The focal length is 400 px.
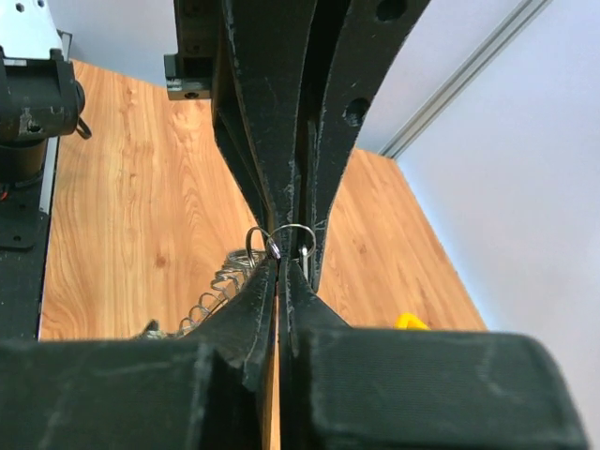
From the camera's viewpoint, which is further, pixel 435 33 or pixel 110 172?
pixel 435 33

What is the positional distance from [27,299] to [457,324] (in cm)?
62.9

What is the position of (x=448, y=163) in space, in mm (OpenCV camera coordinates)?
(317, -132, 880)

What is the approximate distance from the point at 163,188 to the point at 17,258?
0.196 meters

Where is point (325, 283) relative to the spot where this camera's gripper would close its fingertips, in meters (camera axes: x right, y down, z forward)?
(0.051, 0.066, 0.430)

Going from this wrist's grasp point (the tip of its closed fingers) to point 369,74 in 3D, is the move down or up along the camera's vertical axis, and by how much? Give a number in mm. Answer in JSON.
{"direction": "up", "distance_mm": 59}

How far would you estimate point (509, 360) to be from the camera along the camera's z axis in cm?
3.4

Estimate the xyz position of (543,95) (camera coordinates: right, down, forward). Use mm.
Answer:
(436, -233, 742)

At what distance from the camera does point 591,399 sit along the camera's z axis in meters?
0.626

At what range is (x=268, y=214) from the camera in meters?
0.149

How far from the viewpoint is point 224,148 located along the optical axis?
172mm

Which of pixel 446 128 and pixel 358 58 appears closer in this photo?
pixel 358 58

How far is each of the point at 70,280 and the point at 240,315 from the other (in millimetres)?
359

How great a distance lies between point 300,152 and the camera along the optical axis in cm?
13.1

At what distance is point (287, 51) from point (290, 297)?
6.3 cm

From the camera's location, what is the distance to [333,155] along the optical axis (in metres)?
0.131

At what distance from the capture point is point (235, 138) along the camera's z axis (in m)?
0.155

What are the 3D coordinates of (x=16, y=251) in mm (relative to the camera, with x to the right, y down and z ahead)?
(-270, 25, 365)

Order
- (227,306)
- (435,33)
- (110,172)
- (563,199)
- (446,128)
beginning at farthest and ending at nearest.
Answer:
(446,128), (435,33), (563,199), (110,172), (227,306)

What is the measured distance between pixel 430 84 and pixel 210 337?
0.913 m

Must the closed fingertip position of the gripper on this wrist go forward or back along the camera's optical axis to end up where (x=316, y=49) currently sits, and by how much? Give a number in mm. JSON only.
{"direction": "back", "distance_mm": 40}

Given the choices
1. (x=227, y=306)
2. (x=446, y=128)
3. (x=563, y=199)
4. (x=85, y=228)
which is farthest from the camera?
(x=446, y=128)

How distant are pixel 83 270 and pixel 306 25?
1.249ft

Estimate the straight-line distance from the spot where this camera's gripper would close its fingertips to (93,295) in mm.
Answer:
305

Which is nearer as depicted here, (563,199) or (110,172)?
(110,172)

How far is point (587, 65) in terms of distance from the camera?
2.270 feet

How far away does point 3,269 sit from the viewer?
0.349 meters
